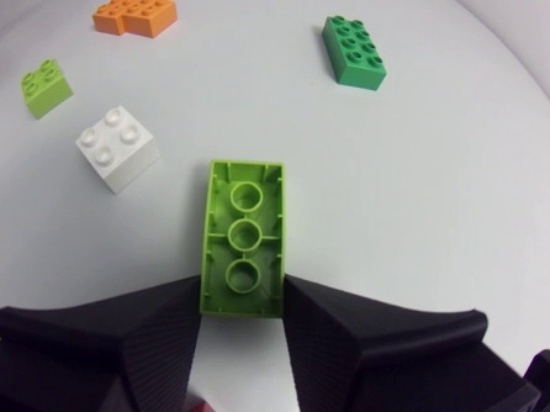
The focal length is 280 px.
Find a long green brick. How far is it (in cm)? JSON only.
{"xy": [244, 210], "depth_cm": 10.9}
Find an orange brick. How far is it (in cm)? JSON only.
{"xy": [151, 14], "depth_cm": 16.3}
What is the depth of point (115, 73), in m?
0.163
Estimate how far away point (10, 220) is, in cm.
12.3
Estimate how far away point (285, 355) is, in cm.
11.3
